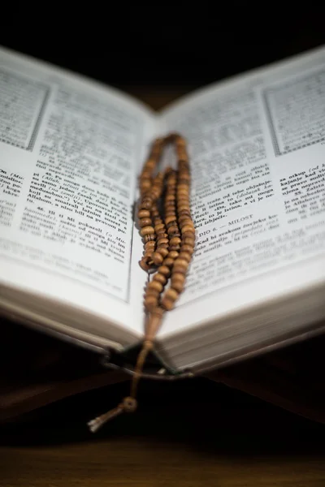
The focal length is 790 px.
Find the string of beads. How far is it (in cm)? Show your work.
Pixel: (162, 248)
Edges: (130, 411), (179, 136)
Size in pixels = √((179 - 130)² + (411 - 136)²) = 279 px
True size ≈ 15.5 cm
Depth = focal length · true size / size in pixels = 790 · 15.5 / 279 = 43.9 cm
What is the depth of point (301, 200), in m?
0.419
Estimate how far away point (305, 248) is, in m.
0.393
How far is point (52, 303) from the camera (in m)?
0.386
